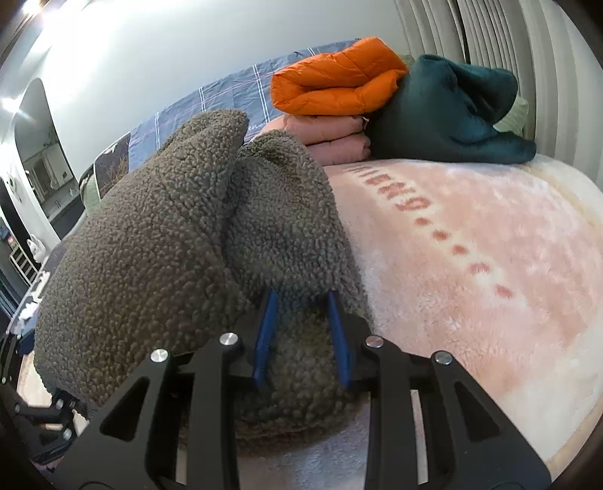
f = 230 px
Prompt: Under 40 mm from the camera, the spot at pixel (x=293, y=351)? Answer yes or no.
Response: no

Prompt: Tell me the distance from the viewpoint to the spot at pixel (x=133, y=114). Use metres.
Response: 1.025

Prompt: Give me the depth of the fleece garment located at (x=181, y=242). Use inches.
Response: 4.2

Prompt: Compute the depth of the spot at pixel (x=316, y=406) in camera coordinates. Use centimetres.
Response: 8.6

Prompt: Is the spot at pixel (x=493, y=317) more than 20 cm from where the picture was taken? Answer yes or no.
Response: no

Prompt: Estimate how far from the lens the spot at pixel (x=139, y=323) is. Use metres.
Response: 0.085

